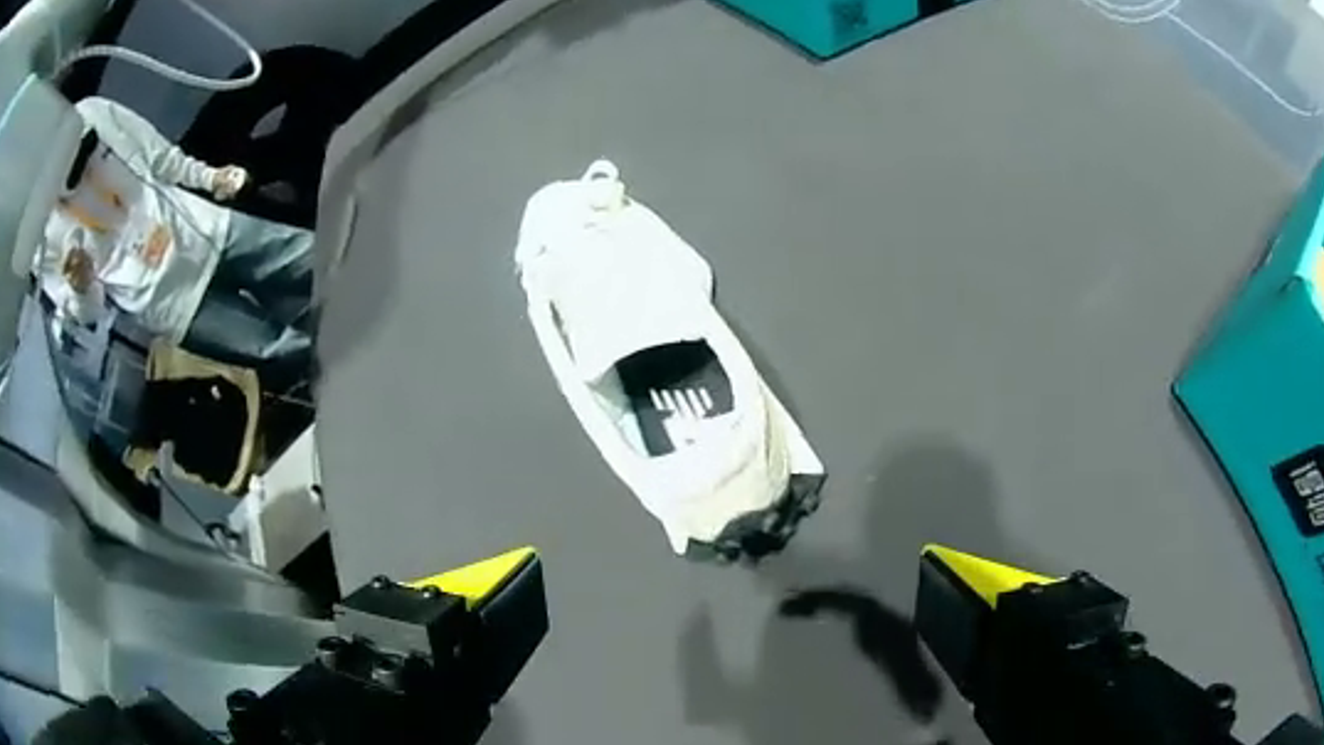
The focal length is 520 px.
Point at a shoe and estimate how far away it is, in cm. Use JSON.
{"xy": [664, 398], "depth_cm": 28.3}
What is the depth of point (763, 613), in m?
0.264
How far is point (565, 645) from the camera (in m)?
0.278
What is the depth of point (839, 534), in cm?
27.1
